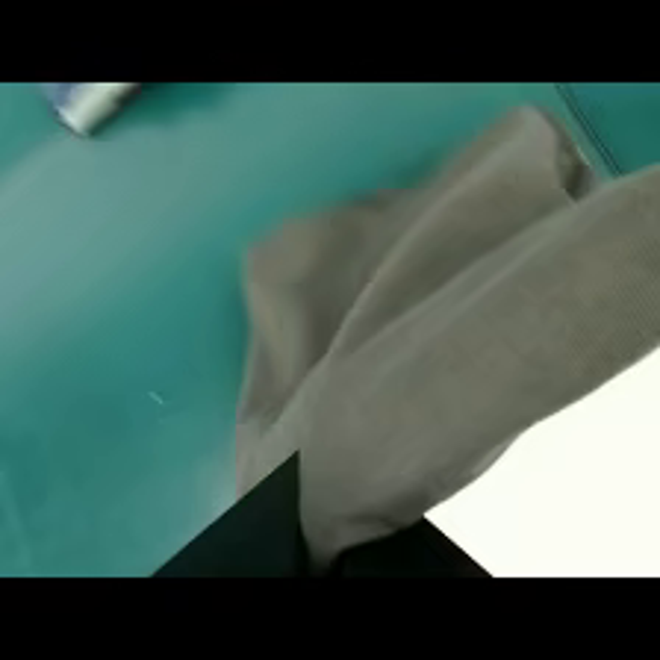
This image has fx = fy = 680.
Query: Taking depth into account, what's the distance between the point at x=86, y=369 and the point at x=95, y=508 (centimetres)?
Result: 10.6 centimetres
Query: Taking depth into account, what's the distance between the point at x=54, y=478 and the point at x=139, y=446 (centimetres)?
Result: 8.2 centimetres
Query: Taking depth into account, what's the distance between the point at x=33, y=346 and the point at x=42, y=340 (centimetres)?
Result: 1.0 centimetres
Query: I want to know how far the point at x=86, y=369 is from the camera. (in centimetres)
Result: 52.5 centimetres
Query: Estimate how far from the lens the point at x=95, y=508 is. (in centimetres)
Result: 51.1 centimetres
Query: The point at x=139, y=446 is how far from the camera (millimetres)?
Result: 500 millimetres
